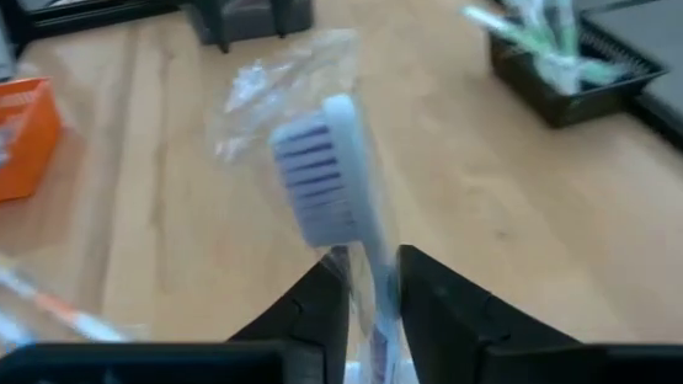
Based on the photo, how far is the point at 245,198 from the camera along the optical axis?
0.38 meters

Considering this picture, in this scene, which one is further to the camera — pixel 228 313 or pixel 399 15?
pixel 399 15

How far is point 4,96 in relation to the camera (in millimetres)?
451

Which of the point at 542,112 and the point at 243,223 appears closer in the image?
the point at 243,223

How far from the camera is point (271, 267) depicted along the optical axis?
0.33 meters

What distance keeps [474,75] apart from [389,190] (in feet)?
0.70

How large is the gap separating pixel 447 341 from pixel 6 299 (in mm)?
399

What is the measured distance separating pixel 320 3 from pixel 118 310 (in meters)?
0.54

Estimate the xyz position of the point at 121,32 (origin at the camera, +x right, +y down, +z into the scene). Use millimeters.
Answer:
(-361, -261, 635)

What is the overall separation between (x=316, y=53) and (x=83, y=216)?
1.138 feet

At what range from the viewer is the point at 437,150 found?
404 millimetres

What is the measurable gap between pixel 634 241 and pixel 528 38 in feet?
0.77

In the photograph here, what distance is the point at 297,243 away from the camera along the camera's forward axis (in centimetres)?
34.3

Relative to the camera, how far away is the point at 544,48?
42.0 centimetres

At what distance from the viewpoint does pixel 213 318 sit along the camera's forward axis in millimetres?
302

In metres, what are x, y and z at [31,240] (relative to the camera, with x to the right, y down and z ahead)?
(-0.294, 0.046, 0.365)

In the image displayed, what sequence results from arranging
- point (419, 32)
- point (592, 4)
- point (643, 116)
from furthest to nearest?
point (592, 4)
point (419, 32)
point (643, 116)

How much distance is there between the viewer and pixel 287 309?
2.64 inches

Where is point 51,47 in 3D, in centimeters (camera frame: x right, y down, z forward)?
(-46.9, -23.3, 62.2)

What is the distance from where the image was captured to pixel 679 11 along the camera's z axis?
216.2 centimetres

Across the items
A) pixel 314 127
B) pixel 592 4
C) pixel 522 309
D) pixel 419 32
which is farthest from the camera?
pixel 592 4

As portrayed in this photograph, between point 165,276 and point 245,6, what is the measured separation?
40.3 centimetres

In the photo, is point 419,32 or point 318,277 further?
point 419,32
